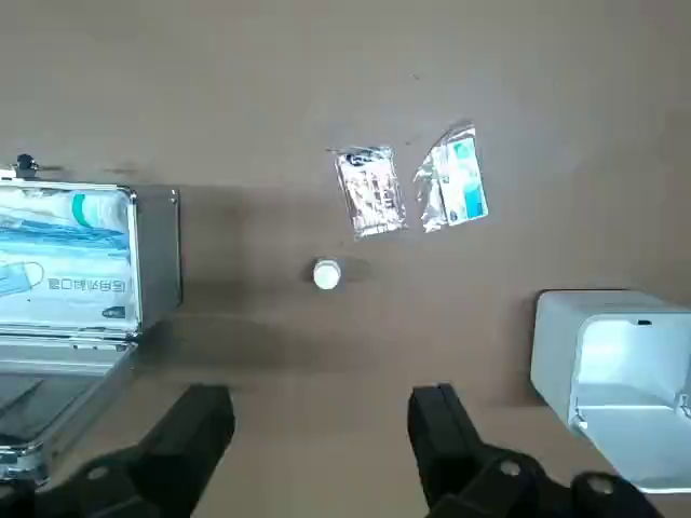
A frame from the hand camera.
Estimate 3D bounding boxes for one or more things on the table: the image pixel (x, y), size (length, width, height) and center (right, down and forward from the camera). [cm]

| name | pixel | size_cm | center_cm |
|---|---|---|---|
| small white bottle | [326, 272] | [3.2, 2.9, 5.9] | [-2.2, 1.5, 51.7] |

